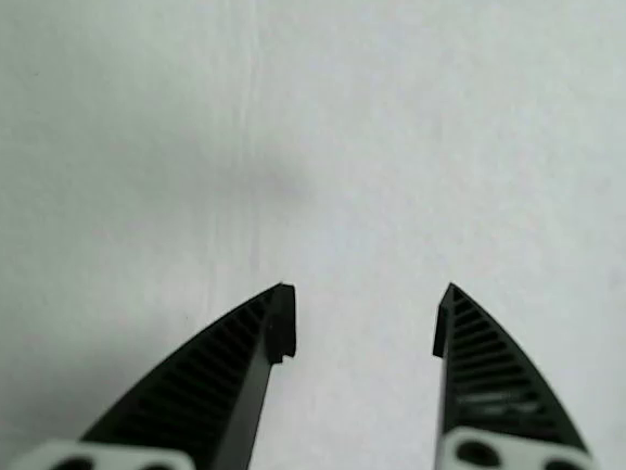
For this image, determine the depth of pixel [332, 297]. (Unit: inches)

about 7.3 in

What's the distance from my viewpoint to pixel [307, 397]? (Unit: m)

about 0.189 m

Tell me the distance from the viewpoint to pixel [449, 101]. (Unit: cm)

about 17.9 cm

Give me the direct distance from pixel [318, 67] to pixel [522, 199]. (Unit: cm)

about 9.0 cm

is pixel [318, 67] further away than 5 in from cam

yep

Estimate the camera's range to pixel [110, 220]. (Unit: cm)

about 18.8 cm

